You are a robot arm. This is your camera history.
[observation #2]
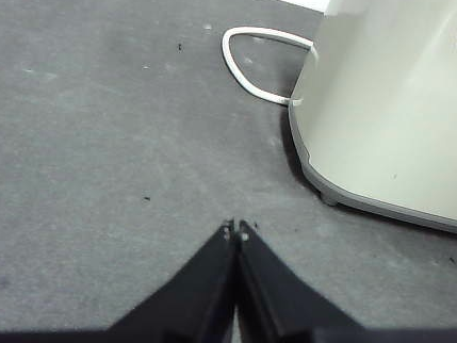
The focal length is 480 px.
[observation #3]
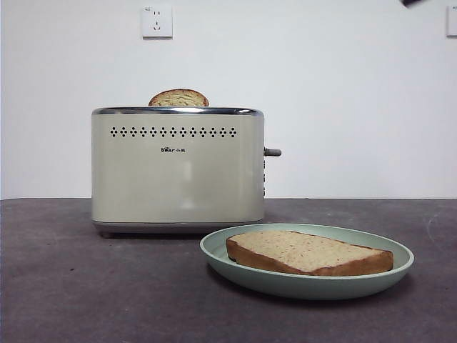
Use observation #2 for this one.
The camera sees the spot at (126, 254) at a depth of 27.8cm.
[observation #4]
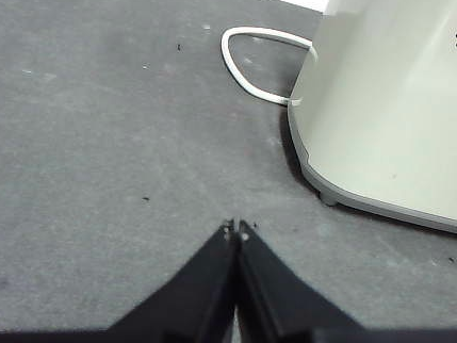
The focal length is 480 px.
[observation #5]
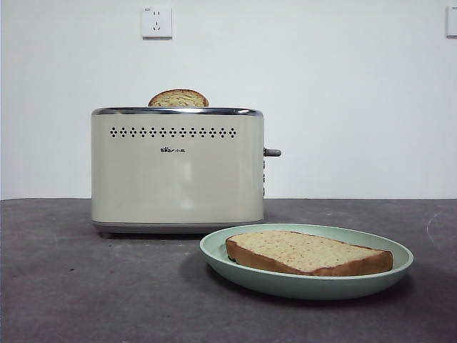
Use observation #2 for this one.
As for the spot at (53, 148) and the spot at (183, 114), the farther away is the spot at (183, 114).
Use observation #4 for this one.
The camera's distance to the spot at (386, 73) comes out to 29.1cm.
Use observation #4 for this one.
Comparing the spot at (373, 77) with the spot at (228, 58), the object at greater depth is the spot at (228, 58).
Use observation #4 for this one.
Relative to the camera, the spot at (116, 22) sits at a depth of 52.1cm.
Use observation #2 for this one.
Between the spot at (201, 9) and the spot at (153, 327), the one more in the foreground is the spot at (153, 327).
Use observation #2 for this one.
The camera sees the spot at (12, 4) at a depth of 48.4cm.
